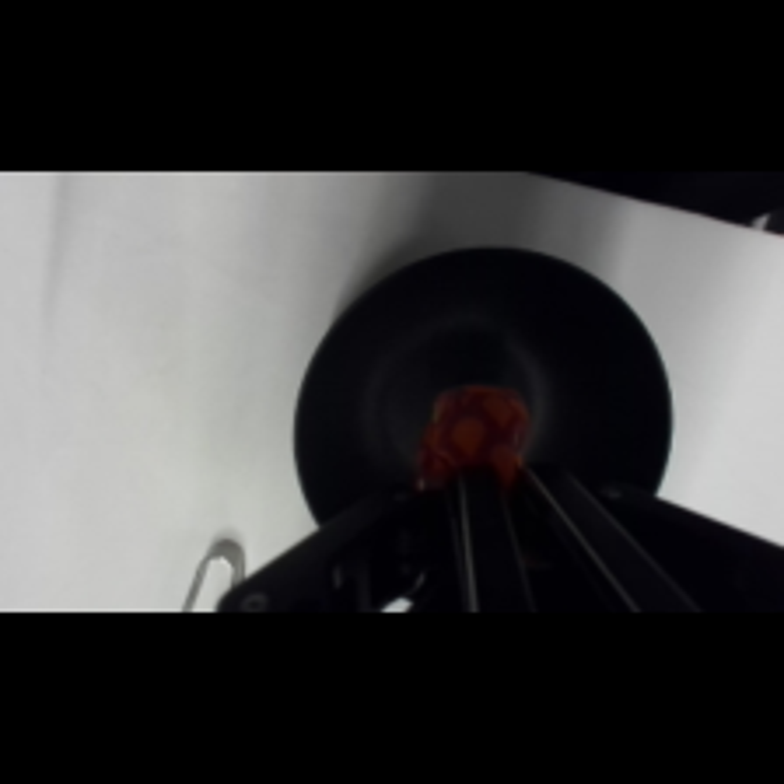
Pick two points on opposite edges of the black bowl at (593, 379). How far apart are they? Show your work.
Physical size ≈ 16.8 cm
Edges: (301, 393), (660, 362)
Size in the image = √((660 − 301)² + (393 − 362)²) = 360 px
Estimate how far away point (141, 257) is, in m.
0.229
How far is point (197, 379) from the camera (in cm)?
24.3
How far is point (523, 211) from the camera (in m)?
0.235
